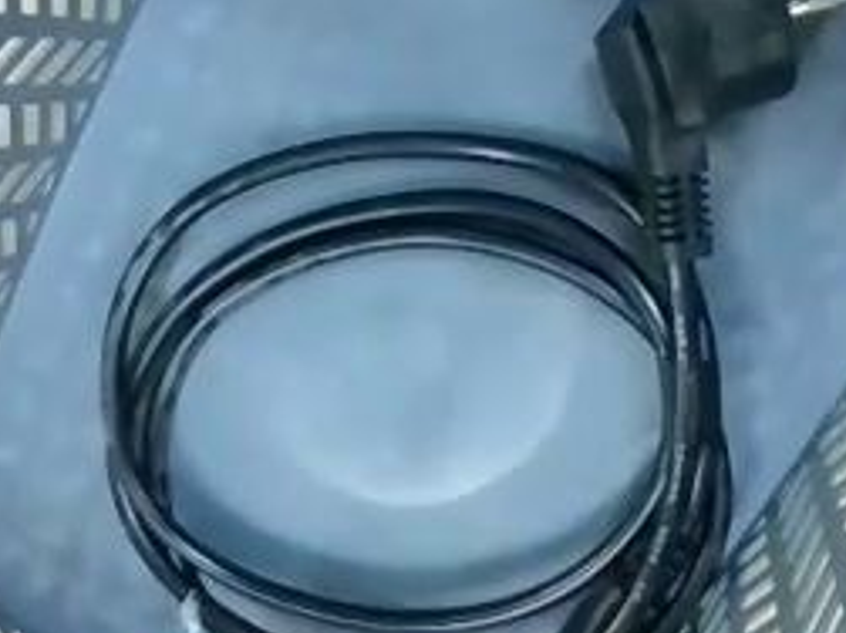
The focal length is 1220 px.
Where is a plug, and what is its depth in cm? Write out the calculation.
Location: (709, 38)
Opposite edges: (602, 33), (744, 111)
Apparent size = √((744 − 602)² + (111 − 33)²) = 162 px
Real size ≈ 3.4 cm
Distance = focal length × real size / apparent size = 1220 × 3.4 / 162 = 25.6 cm
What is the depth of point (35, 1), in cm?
25.8
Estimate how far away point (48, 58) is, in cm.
27.8
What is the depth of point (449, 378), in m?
0.306
